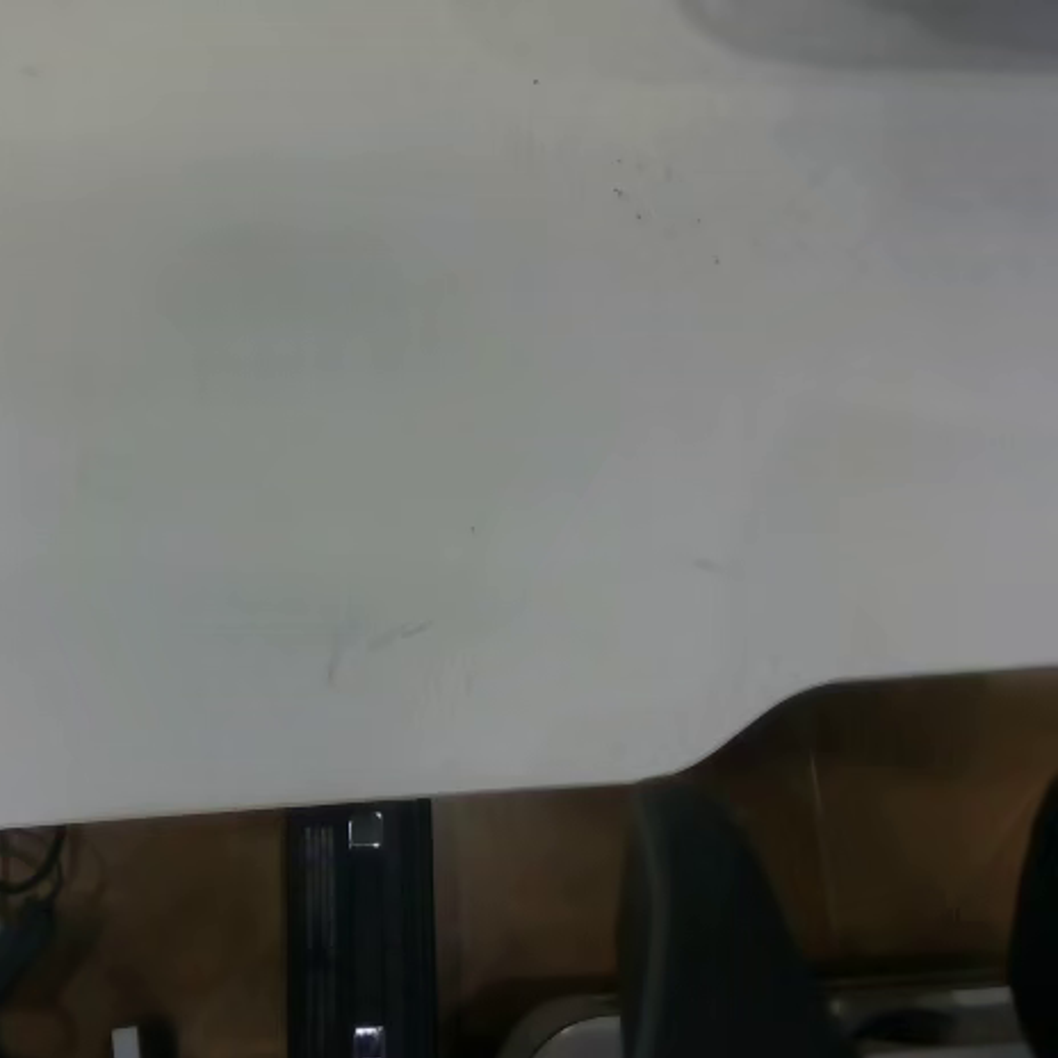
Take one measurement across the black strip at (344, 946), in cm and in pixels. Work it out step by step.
Physical size ≈ 11.6 cm
Opposite edges: (288, 948), (434, 945)
Size in pixels = √((434 - 288)² + (948 - 945)²) = 146 px
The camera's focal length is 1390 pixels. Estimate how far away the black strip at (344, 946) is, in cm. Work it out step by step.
Depth = focal length × physical size / size in pixels = 1390 × 11.6 / 146 = 110.4 cm
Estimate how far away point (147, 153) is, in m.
0.42
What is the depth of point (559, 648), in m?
0.40
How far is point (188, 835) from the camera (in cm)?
114.2
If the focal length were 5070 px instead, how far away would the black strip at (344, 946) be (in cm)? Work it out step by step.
Depth = focal length × physical size / size in pixels = 5070 × 11.6 / 146 = 402.8 cm
